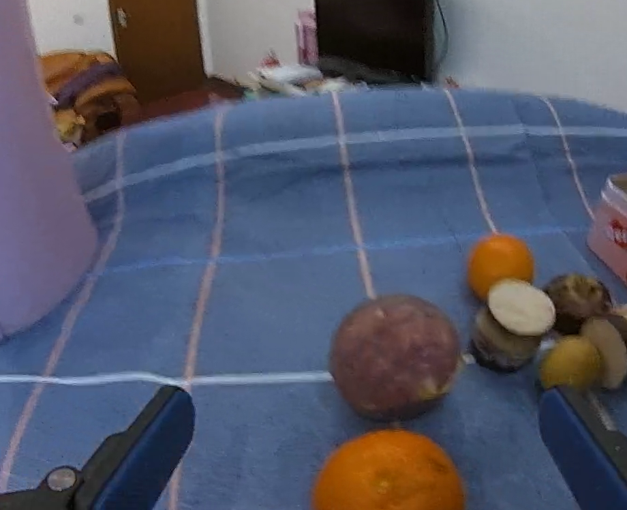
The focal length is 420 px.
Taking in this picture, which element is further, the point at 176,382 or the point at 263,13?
the point at 263,13

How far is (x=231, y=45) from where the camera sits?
129.98 inches

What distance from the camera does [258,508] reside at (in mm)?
130

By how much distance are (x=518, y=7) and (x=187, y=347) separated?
1.46 meters

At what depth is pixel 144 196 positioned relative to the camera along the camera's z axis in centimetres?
30.4

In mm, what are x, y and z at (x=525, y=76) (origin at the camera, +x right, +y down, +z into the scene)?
(704, -621, 1197)

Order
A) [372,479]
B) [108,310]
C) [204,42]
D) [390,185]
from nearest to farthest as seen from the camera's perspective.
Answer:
[372,479]
[108,310]
[390,185]
[204,42]

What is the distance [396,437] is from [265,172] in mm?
218

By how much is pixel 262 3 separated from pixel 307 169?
290.7 centimetres

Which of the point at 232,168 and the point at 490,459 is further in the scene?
the point at 232,168

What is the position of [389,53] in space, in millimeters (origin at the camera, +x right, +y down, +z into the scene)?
(288, -822, 1537)

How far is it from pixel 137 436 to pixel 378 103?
0.28 metres

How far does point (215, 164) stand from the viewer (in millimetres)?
297

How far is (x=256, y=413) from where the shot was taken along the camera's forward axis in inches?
6.46

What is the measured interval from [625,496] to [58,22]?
4307 mm

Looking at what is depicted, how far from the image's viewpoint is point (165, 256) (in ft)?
0.86

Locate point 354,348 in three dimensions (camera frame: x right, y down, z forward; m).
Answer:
(0.014, 0.033, 0.143)

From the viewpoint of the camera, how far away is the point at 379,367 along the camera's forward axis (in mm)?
137

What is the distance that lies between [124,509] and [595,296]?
0.21 meters

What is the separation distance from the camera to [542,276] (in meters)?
0.22

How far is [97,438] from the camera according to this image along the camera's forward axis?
0.15 m

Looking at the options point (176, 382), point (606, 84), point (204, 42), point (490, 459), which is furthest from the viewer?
point (204, 42)

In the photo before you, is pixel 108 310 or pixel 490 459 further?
pixel 108 310
